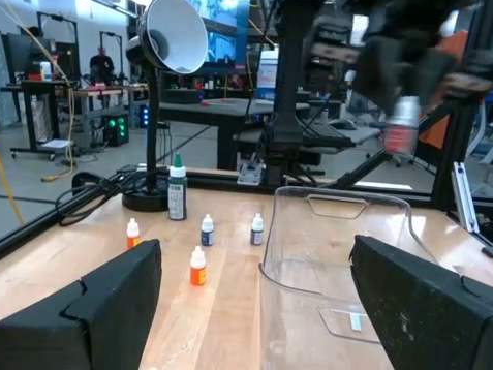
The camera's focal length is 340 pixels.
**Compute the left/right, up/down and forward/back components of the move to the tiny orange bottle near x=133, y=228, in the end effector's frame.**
left by 141 millimetres; down by 168 millimetres; forward by 341 millimetres

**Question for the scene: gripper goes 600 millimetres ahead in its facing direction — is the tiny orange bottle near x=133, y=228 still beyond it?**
no

